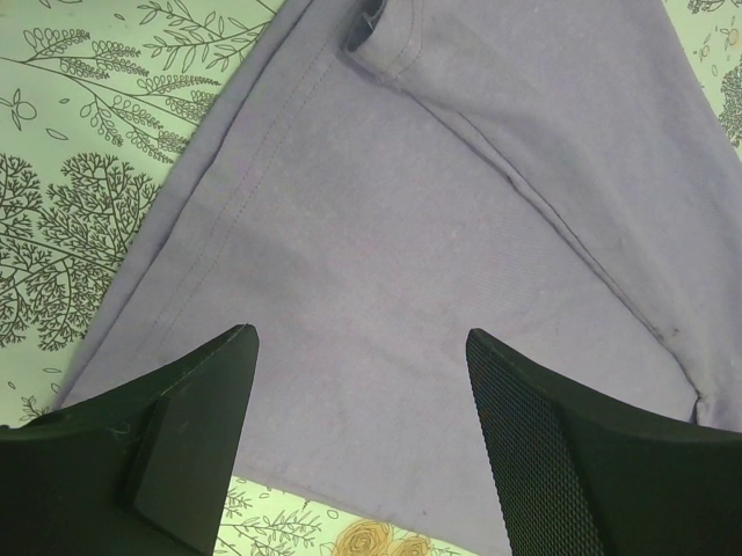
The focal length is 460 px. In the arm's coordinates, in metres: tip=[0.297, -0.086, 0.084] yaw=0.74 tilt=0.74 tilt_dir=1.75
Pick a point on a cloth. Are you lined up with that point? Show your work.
Cloth: pixel (359, 231)
Where the gripper would land, going straight down: (293, 284)
Gap right in the picture ≈ 0.032 m
Gap up in the picture ≈ 0.022 m
Picture right, in the arm's axes = (cos(yaw), sin(yaw)) = (cos(0.74), sin(0.74)) = (0.738, 0.674)
Picture up, in the arm's axes = (-sin(yaw), cos(yaw)) = (-0.674, 0.738)
Move = gap right × picture right + gap up × picture up = 0.032 × (0.738, 0.674) + 0.022 × (-0.674, 0.738) = (0.009, 0.038) m
New position = tip + move = (0.297, -0.086) + (0.009, 0.038) = (0.306, -0.048) m
Length of the move = √(0.009² + 0.038²) = 0.039 m
Lined up (within 0.02 m)? 0.039 ≥ 0.02, so no
